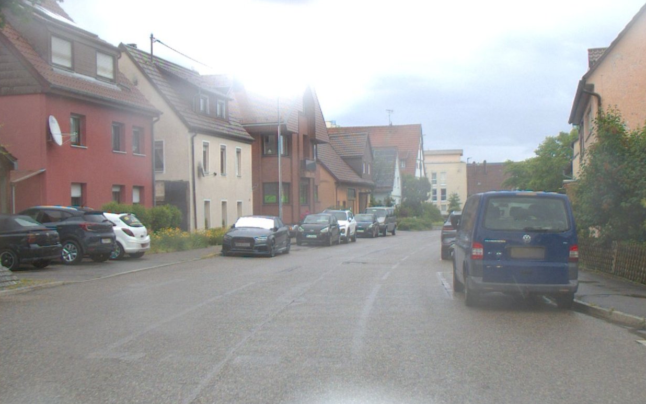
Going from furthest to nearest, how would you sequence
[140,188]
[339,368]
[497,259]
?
[140,188], [497,259], [339,368]

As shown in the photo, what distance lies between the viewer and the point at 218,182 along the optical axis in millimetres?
43653

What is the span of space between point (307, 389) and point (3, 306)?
25.3ft

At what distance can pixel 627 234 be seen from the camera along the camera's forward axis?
19721mm

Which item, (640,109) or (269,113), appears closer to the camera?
(640,109)

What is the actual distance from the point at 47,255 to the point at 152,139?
1541 centimetres

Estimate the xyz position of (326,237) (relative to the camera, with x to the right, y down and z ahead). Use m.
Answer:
(0.18, 1.59, 39.80)

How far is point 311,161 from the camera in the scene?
200 ft

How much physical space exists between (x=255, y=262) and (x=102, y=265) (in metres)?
5.24

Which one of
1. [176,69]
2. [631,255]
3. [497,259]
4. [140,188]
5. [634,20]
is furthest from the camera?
[176,69]

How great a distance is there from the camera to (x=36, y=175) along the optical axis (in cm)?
2869

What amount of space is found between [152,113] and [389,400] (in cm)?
2968

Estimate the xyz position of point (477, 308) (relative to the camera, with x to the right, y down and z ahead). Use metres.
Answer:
(2.66, 1.73, 14.45)

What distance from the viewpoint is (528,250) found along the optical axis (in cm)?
1394

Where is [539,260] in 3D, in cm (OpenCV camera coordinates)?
(359, 93, 1401)

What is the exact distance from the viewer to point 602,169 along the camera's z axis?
19723 millimetres

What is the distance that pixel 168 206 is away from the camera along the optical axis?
40.1 m

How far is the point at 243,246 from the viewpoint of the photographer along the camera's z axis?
2936cm

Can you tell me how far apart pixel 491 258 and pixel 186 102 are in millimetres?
30753

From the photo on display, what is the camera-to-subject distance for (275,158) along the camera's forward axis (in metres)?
54.8

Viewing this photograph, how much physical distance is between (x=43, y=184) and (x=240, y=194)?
18.9 m

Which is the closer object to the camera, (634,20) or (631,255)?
(631,255)

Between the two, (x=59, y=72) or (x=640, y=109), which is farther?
(x=59, y=72)
